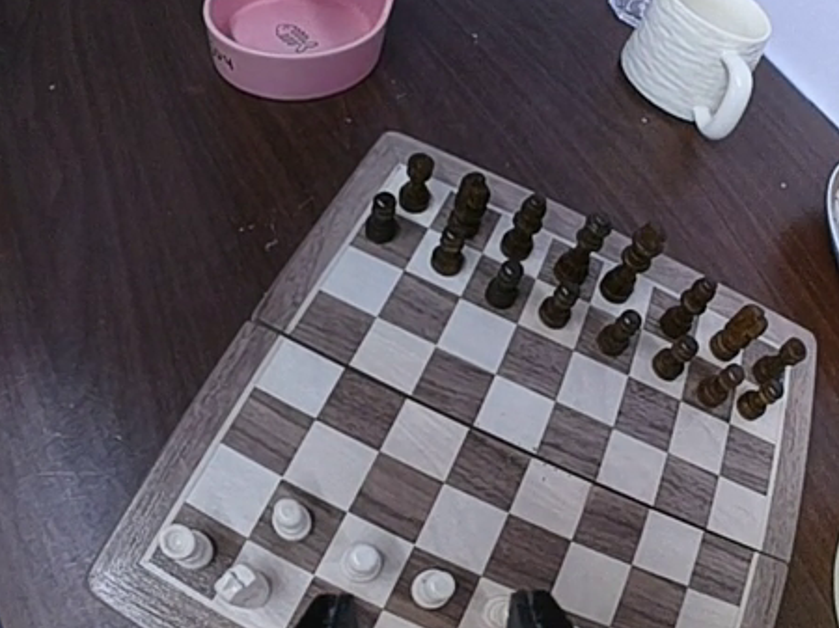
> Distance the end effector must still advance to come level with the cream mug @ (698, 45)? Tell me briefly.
Approx. 36.6 centimetres.
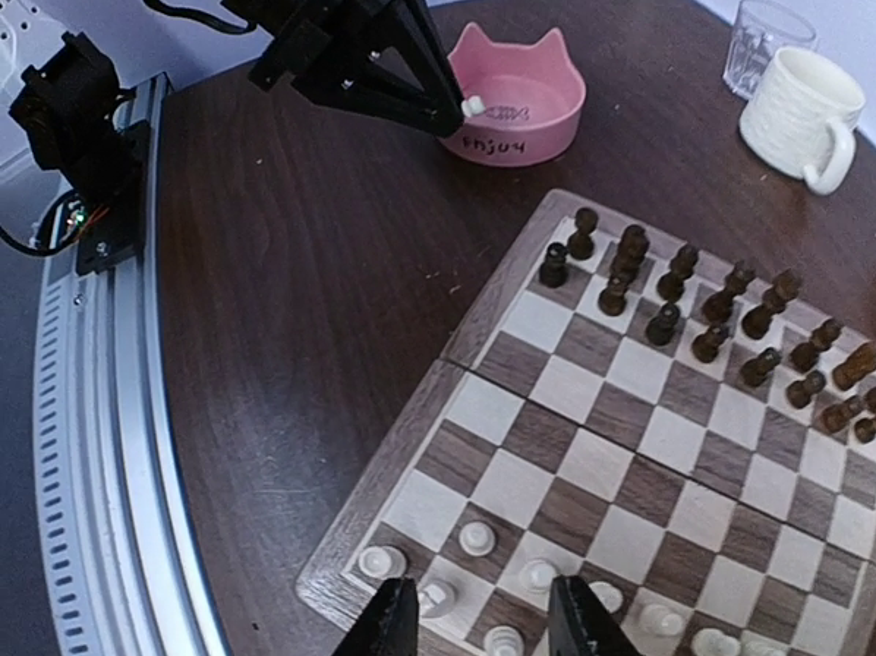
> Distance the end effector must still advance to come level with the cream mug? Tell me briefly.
Approx. 30.2 centimetres.
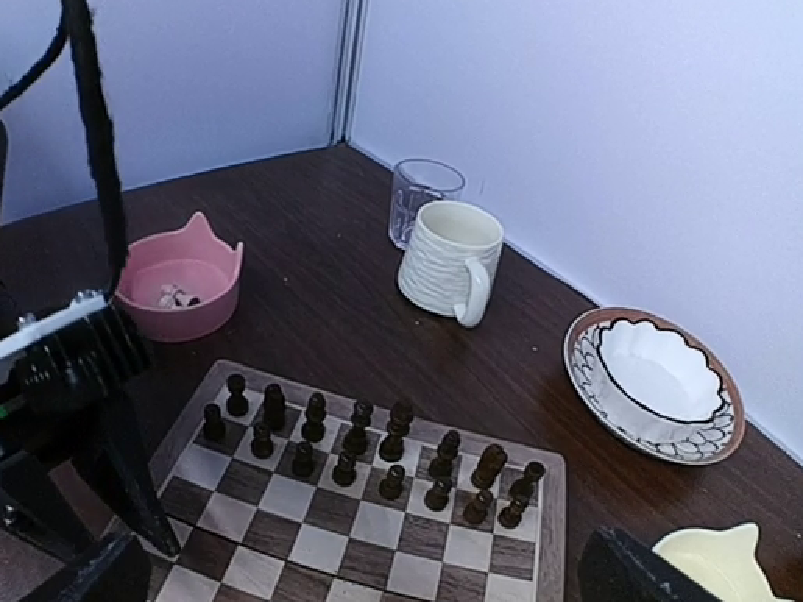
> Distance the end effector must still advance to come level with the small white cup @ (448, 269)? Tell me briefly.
Approx. 40.6 centimetres.
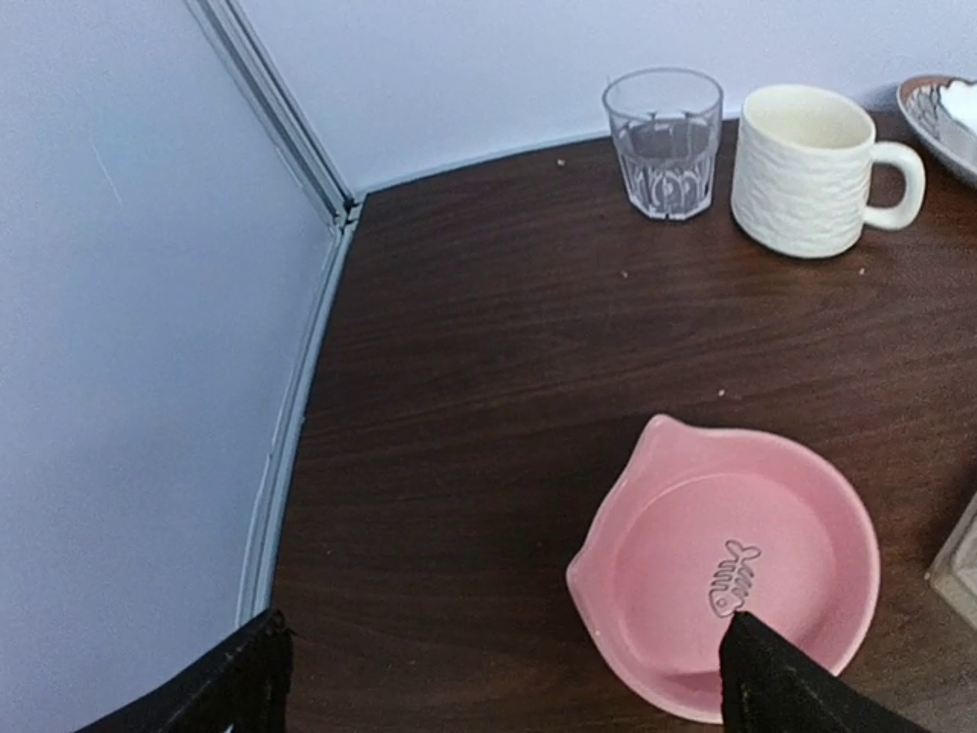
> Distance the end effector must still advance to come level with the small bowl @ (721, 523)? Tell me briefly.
Approx. 11.4 centimetres.
